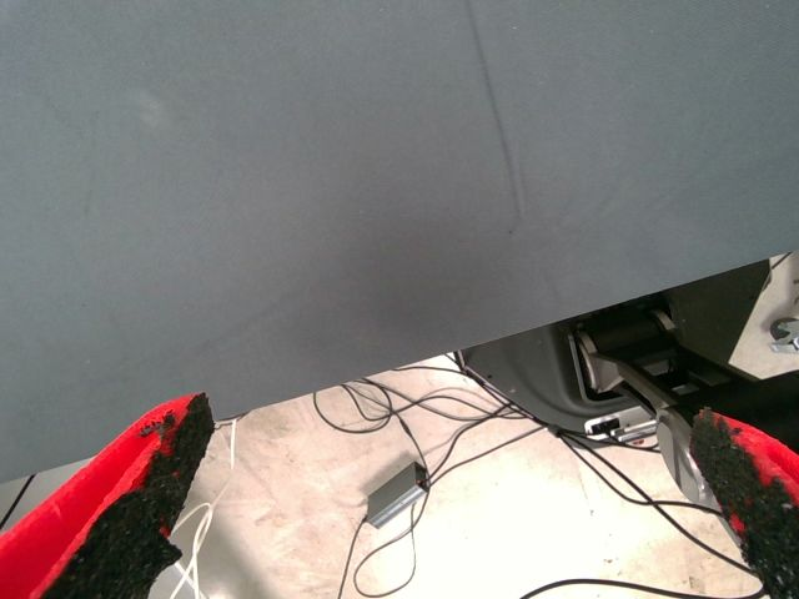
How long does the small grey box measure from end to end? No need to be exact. 0.3 meters
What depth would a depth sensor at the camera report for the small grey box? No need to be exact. 1.6 meters
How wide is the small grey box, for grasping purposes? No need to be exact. 0.1 meters
